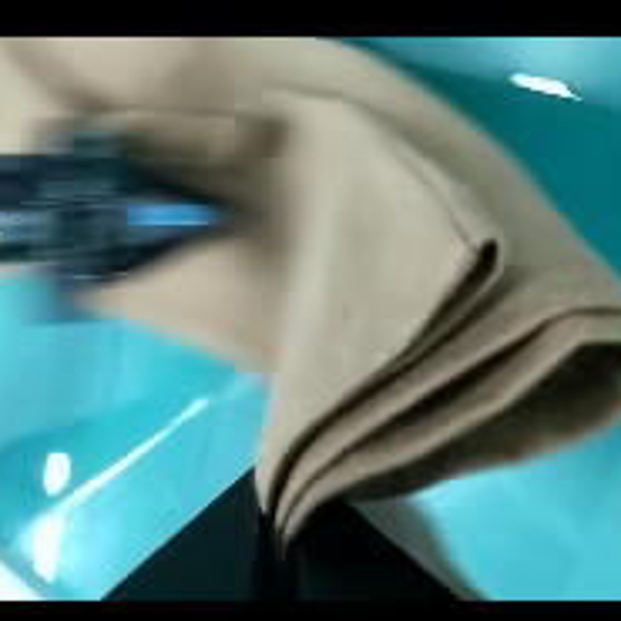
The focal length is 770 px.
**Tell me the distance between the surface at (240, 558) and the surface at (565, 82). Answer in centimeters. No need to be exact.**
about 28 cm

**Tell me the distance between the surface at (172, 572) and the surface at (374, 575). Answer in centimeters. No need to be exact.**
about 4 cm

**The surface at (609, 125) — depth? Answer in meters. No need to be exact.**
about 0.34 m

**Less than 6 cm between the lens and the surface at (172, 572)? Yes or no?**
no

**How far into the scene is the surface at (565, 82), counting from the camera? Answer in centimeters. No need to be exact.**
about 35 cm

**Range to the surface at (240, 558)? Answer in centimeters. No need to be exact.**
about 14 cm

